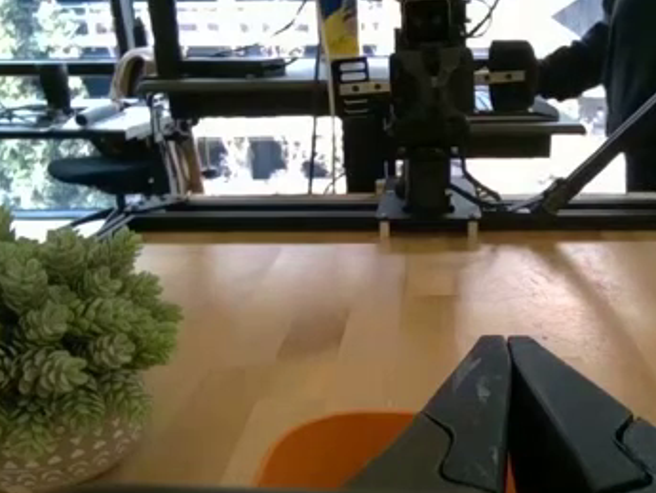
(1) What's the camera's distance to pixel x=35, y=113?
a) 102 centimetres
b) 225 centimetres
Solution: b
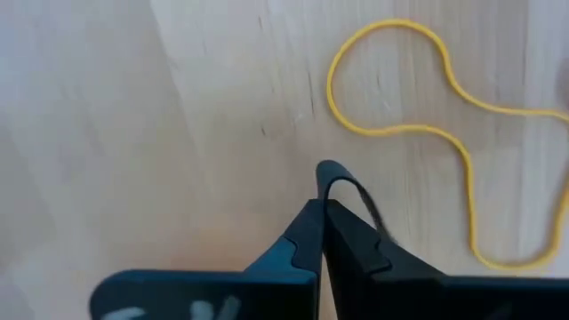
(2) What's the camera's distance to pixel x=426, y=157?
a) 3 centimetres
b) 12 centimetres
c) 8 centimetres
d) 5 centimetres
Solution: b
